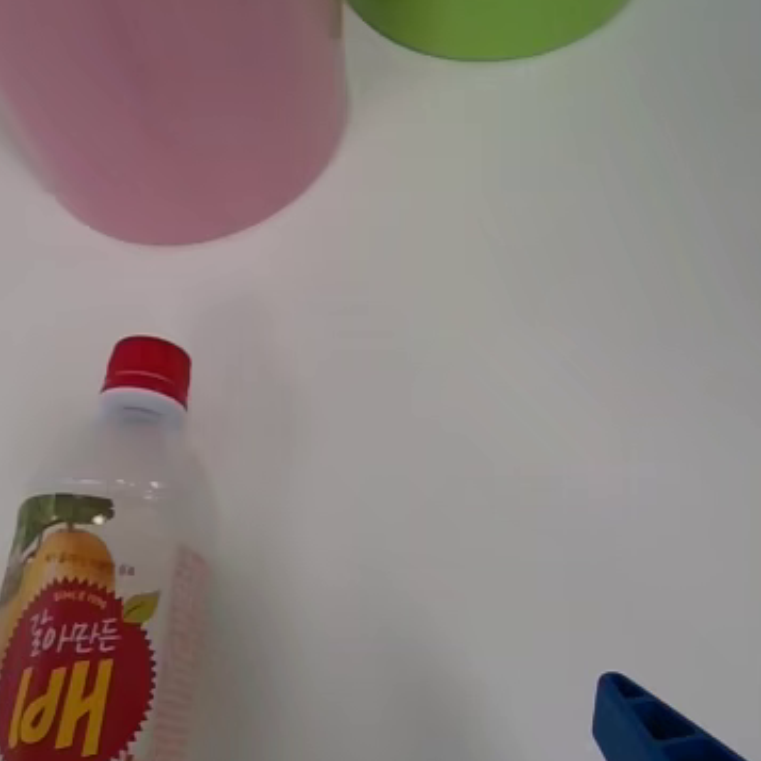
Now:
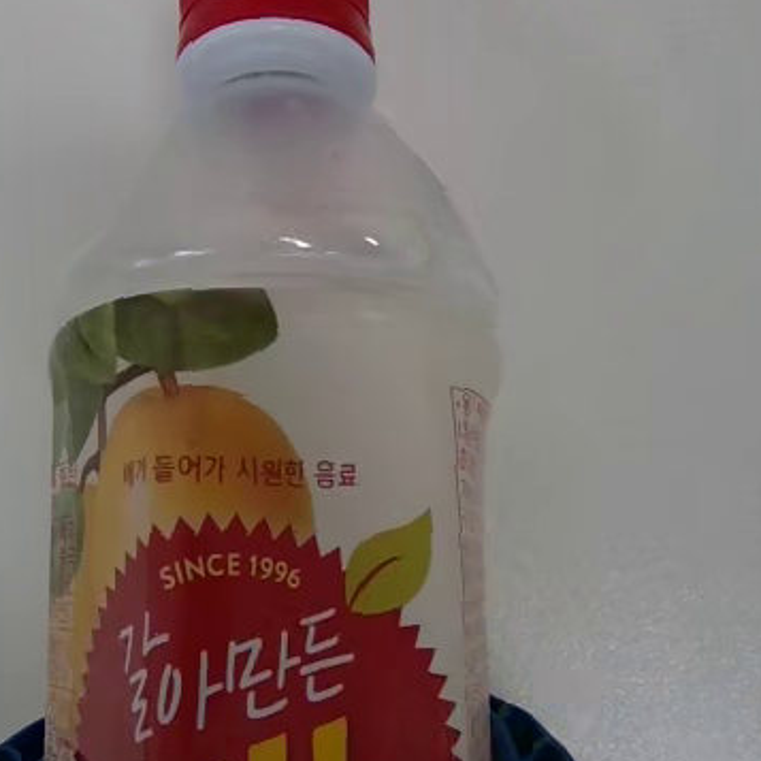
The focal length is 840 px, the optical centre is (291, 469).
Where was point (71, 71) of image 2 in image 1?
out of view
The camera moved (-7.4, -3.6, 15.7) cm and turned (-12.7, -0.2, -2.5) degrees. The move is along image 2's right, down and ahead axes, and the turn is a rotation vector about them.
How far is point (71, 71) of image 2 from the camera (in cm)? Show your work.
Match in image 1: out of view, so can't triangulate
Depth by eye ≈ 18.7 cm
